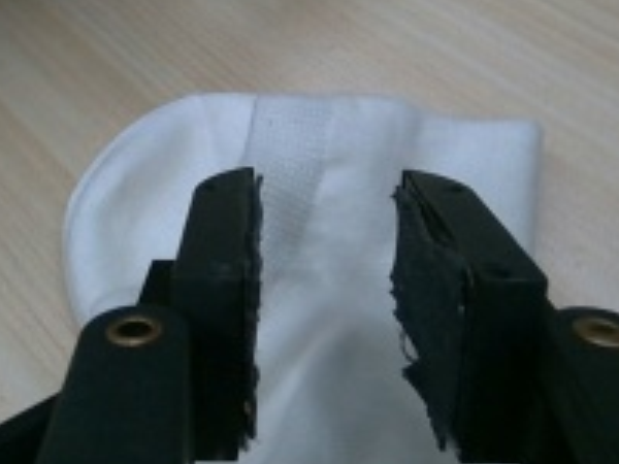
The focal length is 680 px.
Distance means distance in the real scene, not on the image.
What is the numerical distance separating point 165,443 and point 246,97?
12.0 cm

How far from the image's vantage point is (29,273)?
15.3cm

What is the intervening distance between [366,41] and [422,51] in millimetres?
14

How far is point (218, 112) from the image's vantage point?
161mm

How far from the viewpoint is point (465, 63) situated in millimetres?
166

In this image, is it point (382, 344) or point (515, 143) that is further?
point (515, 143)

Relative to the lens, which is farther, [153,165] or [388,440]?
[153,165]

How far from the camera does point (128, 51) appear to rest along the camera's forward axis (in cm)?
17.8

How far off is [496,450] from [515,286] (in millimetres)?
20

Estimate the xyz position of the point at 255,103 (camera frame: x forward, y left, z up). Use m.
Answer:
(0.161, 0.013, 0.031)

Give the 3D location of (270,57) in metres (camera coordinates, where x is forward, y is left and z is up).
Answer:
(0.172, 0.010, 0.046)

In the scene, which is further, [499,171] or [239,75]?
[239,75]

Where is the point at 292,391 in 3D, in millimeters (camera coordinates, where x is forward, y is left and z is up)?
(127, 3, -29)

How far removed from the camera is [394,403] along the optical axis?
12.2 centimetres

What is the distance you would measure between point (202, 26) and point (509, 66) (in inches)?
3.18

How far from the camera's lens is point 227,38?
0.176m

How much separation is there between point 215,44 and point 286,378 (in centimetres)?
9.3

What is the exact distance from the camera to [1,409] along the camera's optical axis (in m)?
0.140

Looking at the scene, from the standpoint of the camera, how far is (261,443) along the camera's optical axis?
5.02 inches

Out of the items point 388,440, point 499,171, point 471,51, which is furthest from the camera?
point 471,51

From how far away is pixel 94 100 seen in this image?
17.2 centimetres

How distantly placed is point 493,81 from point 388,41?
0.093 ft

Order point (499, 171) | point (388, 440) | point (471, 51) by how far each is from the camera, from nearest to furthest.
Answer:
point (388, 440) → point (499, 171) → point (471, 51)
